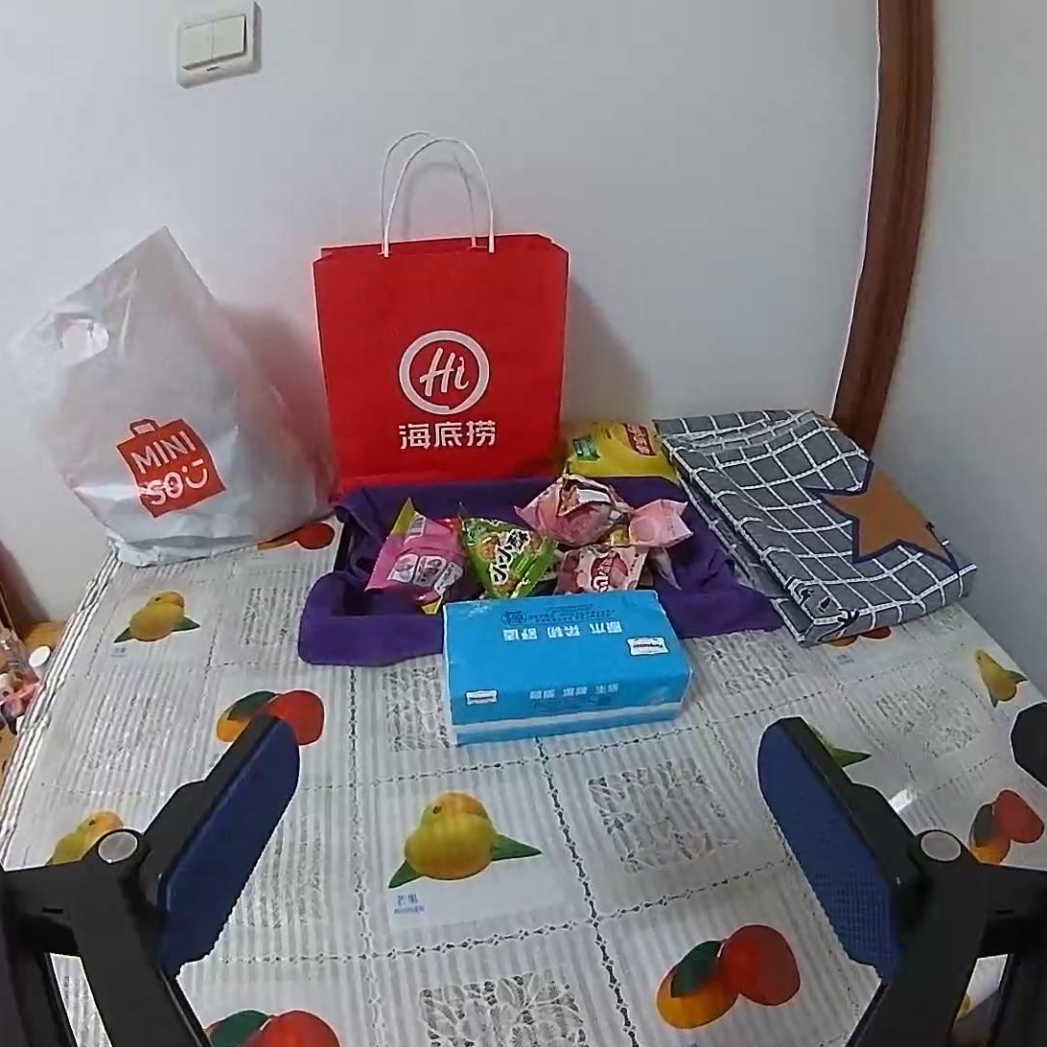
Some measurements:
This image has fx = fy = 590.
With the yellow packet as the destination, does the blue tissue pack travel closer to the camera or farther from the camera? farther
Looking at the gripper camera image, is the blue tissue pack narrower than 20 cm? yes
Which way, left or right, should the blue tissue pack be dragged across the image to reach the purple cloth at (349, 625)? left
